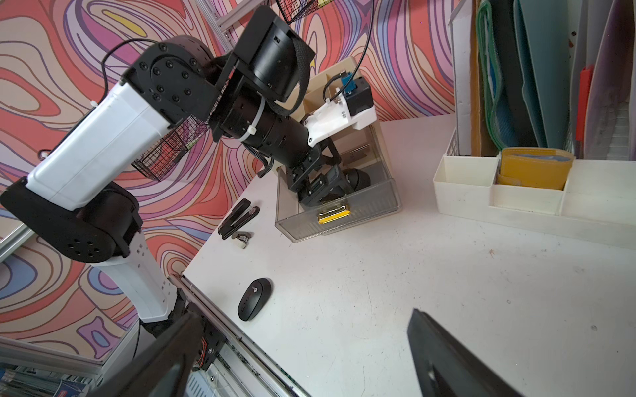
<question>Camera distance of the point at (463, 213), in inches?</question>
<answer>17.0 in.</answer>
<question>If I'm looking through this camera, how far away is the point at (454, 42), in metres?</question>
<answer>0.367 m.</answer>
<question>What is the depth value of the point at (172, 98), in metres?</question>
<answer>0.226 m.</answer>
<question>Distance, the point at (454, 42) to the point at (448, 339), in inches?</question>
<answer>17.9 in.</answer>
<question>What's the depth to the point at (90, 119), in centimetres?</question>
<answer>23.2 cm.</answer>
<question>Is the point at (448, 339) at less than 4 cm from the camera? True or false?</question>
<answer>False.</answer>
